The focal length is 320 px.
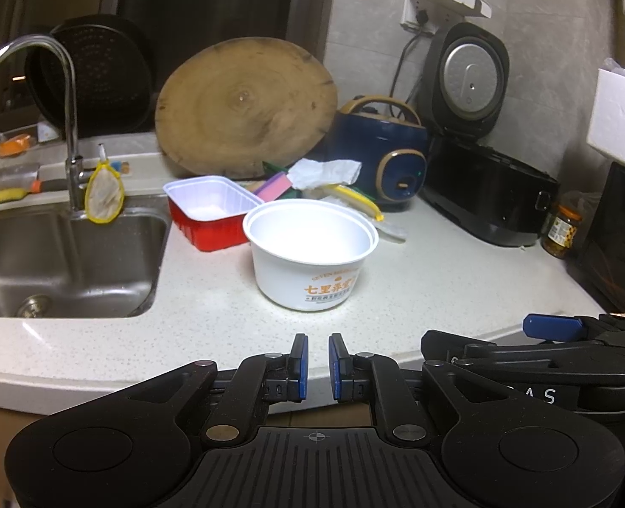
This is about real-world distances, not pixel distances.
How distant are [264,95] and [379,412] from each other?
2.226 ft

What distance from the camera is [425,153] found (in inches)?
23.09

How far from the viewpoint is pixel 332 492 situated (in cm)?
4.3

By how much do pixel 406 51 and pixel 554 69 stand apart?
428mm

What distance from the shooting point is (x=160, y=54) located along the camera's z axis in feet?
1.904

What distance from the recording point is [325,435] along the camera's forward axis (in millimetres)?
59

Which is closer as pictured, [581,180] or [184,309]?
[184,309]

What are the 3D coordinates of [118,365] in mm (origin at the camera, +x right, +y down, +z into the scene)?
(-177, 100, 239)

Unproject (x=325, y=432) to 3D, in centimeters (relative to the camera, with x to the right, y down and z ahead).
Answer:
(0.3, 3.8, 6.1)

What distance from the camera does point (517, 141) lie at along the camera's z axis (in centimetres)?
74.5

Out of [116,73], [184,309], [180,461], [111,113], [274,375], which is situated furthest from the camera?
[111,113]

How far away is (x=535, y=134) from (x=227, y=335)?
0.898 metres

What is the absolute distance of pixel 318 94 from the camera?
63.6 cm

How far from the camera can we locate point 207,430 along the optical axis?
5.9 centimetres

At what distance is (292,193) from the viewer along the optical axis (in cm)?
56.1

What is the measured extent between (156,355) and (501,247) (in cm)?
63.3

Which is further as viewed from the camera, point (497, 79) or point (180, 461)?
point (497, 79)

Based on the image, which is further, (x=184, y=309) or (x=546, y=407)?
(x=184, y=309)

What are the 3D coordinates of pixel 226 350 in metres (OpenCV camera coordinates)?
(-0.081, 0.090, 0.281)

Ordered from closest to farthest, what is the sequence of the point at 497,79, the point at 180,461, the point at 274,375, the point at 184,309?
1. the point at 180,461
2. the point at 274,375
3. the point at 184,309
4. the point at 497,79

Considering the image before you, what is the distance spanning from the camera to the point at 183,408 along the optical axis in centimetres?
6.6

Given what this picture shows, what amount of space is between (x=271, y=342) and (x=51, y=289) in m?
0.646

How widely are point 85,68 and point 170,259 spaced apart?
0.541 metres
